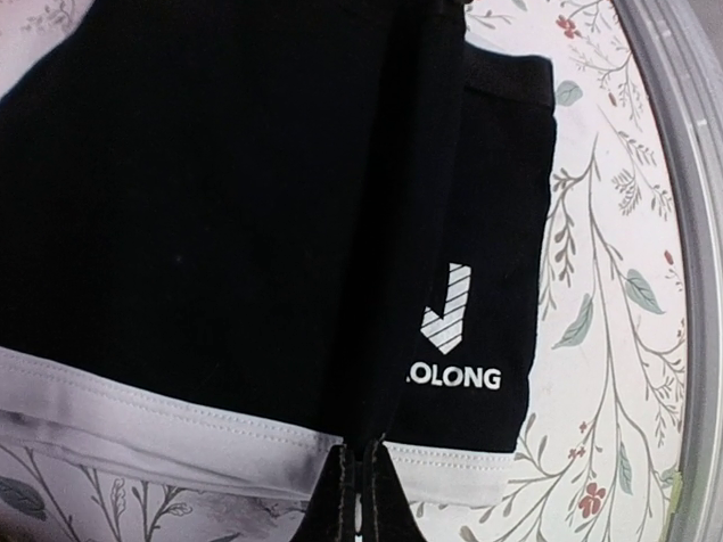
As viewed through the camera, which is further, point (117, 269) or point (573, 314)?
point (573, 314)

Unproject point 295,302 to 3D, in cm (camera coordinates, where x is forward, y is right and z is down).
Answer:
(10.7, -1.8, 0.9)

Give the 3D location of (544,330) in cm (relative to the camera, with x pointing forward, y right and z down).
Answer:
(13.0, 6.7, 2.2)

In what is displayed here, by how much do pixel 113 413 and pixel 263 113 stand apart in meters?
0.105

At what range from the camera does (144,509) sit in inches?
3.65

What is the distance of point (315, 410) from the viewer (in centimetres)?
10.3

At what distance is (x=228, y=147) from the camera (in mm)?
112

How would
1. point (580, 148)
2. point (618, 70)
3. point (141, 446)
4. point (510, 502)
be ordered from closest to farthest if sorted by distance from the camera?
point (141, 446)
point (510, 502)
point (580, 148)
point (618, 70)

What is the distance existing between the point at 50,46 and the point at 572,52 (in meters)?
0.252

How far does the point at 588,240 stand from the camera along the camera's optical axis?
14.2 cm

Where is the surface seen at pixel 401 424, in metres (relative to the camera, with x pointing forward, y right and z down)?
(0.107, 0.012, 0.045)

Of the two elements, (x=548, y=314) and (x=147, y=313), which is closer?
(x=147, y=313)

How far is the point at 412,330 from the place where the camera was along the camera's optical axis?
106 mm

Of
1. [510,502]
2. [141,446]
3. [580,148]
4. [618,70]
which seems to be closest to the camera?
[141,446]

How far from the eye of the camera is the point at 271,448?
9.9cm

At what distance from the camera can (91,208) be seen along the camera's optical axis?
0.099 meters

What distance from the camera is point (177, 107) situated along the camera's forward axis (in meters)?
0.110

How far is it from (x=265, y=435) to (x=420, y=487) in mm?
49

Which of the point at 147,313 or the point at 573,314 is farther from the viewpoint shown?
the point at 573,314

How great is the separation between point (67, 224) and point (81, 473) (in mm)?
79

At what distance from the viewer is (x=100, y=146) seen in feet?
0.339

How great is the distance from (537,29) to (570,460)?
8.00 inches

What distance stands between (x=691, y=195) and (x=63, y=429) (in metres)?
0.327
